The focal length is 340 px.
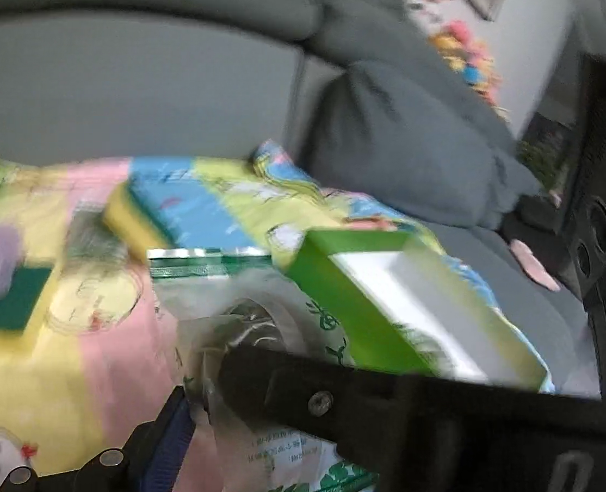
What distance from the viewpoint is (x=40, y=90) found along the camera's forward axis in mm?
409

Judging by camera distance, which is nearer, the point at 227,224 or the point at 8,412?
the point at 8,412

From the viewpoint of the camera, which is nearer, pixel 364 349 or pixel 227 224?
pixel 364 349

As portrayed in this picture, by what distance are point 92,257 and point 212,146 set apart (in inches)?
17.76

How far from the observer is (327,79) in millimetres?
771

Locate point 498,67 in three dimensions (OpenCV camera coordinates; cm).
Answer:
(99.9, -96.7, 134.4)

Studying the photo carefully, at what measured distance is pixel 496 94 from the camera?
1.364 meters

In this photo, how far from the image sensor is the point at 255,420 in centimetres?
8.2

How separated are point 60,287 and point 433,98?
90.3cm

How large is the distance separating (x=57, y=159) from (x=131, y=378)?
0.489 m

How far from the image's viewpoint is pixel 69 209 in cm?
38.4

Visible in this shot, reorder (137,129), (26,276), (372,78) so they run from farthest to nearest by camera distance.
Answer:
(372,78) → (137,129) → (26,276)

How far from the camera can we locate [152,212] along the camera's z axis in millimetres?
313

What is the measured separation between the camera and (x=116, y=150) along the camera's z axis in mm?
544

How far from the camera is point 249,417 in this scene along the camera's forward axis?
0.269 feet

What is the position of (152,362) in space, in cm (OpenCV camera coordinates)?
(-11.9, 8.9, 23.3)

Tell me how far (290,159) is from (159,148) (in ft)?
1.041

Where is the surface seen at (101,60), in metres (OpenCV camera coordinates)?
(-0.346, -0.356, 0.459)

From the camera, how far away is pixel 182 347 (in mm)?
98

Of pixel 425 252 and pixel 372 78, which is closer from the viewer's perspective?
pixel 425 252

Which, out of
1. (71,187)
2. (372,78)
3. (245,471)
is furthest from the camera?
(372,78)

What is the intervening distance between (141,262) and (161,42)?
460 millimetres

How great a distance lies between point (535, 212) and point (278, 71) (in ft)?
4.208
